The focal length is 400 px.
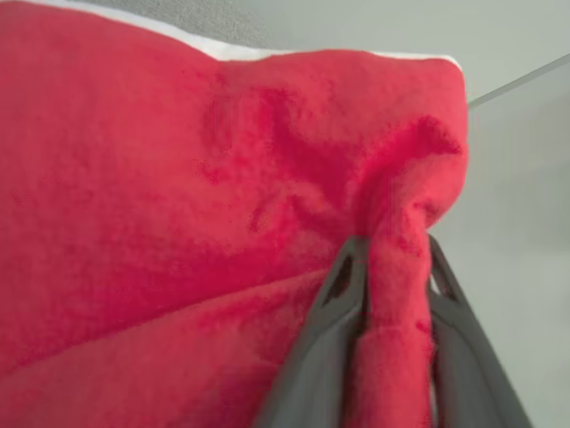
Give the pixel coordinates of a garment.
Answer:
[99,207]

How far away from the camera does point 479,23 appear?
0.530 metres

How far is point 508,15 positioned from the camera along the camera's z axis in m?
0.510

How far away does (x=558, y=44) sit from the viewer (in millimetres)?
531

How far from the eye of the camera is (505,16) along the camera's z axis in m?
0.511

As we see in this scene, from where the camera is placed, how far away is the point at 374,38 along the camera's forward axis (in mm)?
595
